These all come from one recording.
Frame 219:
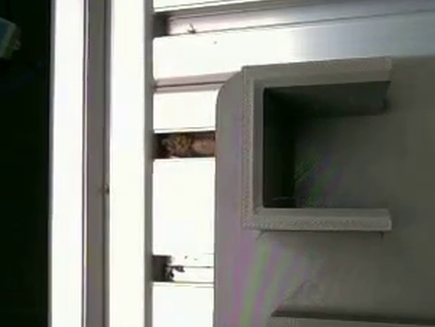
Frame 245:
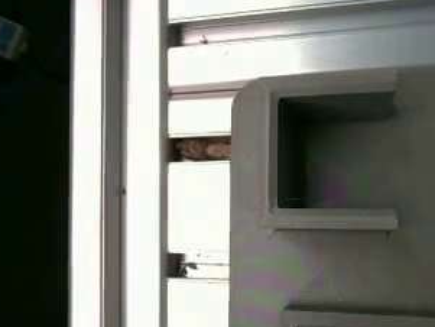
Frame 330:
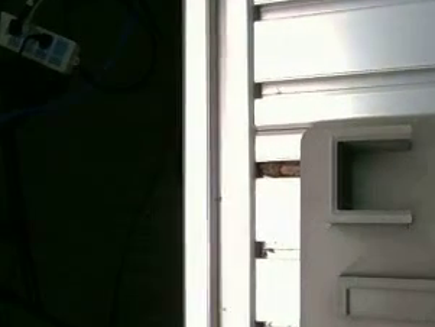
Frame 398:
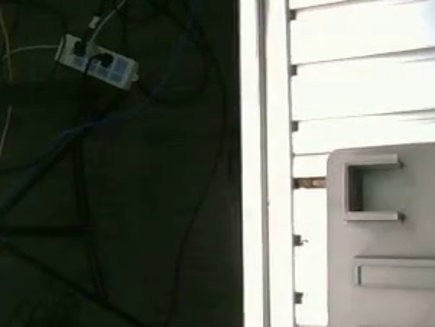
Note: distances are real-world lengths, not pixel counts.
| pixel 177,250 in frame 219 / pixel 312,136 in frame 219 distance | 50 millimetres |
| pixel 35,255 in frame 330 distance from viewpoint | 1133 millimetres |
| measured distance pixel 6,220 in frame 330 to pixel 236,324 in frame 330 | 1006 millimetres |
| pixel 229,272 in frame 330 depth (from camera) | 259 millimetres |
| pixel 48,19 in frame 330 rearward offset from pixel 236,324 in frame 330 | 926 millimetres |
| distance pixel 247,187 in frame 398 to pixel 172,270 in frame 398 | 824 millimetres |
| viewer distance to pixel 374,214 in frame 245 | 143 millimetres |
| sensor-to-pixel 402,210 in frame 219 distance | 147 millimetres |
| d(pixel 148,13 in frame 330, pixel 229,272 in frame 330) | 946 millimetres |
